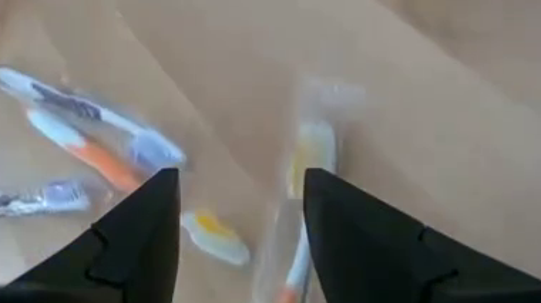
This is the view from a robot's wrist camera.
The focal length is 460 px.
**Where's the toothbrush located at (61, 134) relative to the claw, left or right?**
Left for the toothbrush located at (61, 134).

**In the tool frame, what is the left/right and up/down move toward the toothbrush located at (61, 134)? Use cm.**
It's 9.6 cm to the left and 5.4 cm down.

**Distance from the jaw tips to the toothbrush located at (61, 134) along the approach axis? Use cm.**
Close to 15.6 cm.

